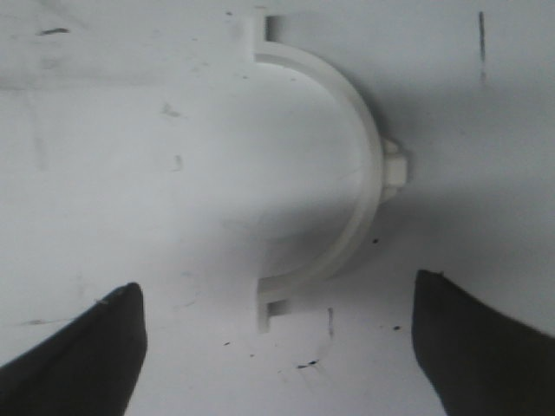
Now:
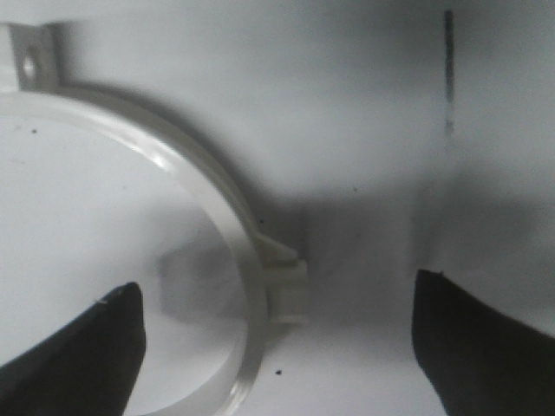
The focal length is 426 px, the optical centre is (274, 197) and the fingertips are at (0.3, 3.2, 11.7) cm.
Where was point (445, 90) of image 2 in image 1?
[480, 55]
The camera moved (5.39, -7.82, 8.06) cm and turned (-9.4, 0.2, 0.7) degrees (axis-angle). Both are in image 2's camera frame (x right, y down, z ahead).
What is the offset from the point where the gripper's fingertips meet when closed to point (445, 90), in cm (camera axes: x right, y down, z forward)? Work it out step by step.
In image 1: (480, 55)
Lens distortion: small
With the camera's turn undone = (480, 55) rotated by (9.4, -0.2, -0.7) degrees = (491, -30)
Shift in y = -30 - 90 = -120 px
Pixels from centre = -30 - 197 = -227 px
Depth = (focal length * move down - pixels from centre * move ahead) / shift = (426 * (-7.82) - (-227) * 8.06) / (-120) = (-3331.32 - (-1829.62)) / (-120) = -1501.7 / (-120) = 12.5 cm
Right of the camera = (x - centre x) * depth / focal length = (445 - 274) * 12.5 / 426 = 5.0 cm
Down from the camera = (y - centre y) * depth / focal length = (90 - 197) * 12.5 / 426 = -3.1 cm
Offset = (right, down, depth) - fingertips = (5.0, -3.1, 12.5) - (0.3, 3.2, 11.7) = (4.7, -6.3, 0.8) cm
Between the fingers? no
